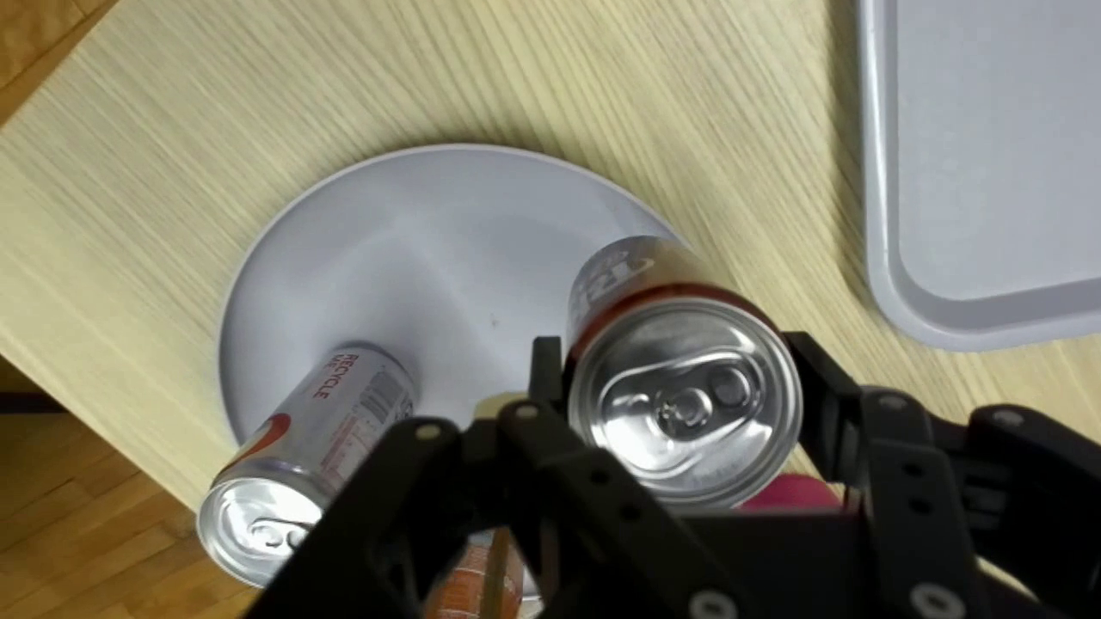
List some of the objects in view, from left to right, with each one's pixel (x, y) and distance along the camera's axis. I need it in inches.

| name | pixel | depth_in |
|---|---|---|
| round gray plate | [451, 260] | 11.8 |
| pink object | [787, 490] | 13.3 |
| gray plastic tray | [982, 118] | 10.6 |

